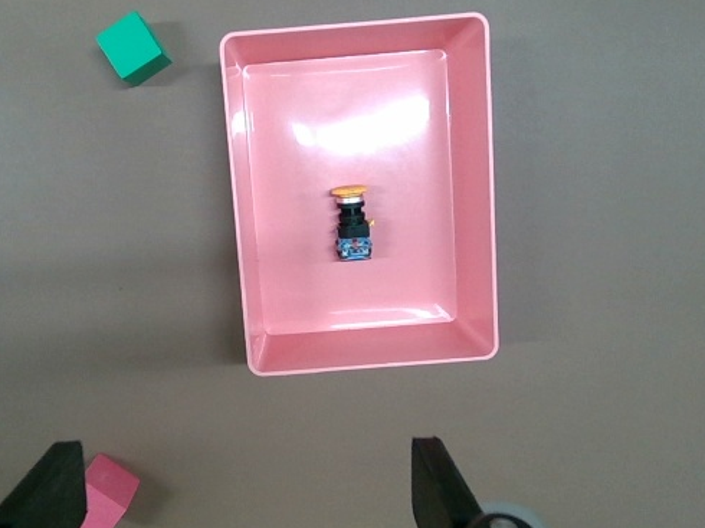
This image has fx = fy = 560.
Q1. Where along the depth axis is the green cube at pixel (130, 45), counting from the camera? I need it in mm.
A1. 542 millimeters.

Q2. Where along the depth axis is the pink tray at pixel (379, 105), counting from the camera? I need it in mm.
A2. 591 millimeters.

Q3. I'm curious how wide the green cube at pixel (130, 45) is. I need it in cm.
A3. 5.1 centimeters.

